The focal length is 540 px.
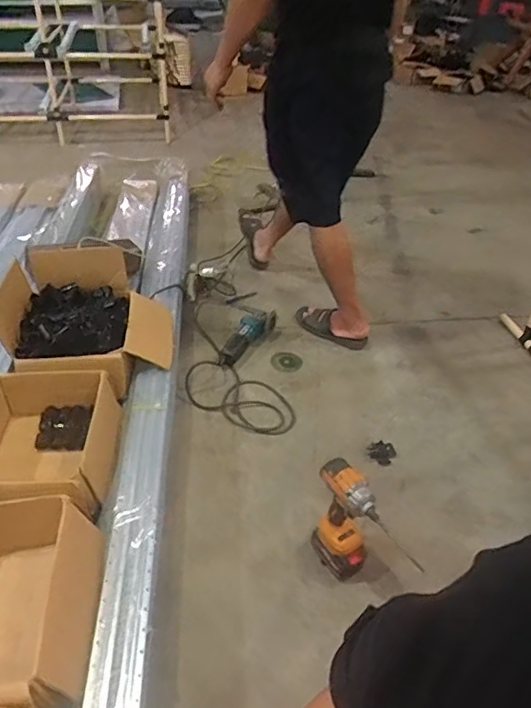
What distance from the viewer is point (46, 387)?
4.389 feet

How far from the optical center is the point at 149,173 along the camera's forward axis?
2660mm

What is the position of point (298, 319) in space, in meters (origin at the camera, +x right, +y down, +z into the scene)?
(0.117, -0.125, 1.953)

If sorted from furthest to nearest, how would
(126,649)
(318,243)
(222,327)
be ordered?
1. (222,327)
2. (318,243)
3. (126,649)

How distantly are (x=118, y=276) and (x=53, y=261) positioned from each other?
7.16 inches

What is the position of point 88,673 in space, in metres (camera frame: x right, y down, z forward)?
(-0.280, 0.506, 0.858)

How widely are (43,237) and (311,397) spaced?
121.5cm

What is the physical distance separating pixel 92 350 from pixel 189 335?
0.496 meters

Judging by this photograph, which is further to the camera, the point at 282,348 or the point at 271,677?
the point at 282,348

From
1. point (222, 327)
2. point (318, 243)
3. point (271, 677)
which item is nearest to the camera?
point (271, 677)

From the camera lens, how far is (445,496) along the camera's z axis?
1345mm

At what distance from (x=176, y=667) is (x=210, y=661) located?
63 mm

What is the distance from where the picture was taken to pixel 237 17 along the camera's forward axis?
1348mm

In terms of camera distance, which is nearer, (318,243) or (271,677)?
(271,677)

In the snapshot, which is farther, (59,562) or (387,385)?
(387,385)

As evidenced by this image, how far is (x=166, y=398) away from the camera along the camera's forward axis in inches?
54.08

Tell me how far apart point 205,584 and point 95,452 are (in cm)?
36.3

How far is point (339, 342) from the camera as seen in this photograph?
5.961ft

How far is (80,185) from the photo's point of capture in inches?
91.58

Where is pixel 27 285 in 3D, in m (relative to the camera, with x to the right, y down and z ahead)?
(-0.665, -0.192, 1.519)

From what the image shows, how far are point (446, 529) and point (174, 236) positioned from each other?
136.2cm

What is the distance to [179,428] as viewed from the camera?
152.6 centimetres

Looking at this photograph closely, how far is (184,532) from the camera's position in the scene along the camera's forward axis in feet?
3.987
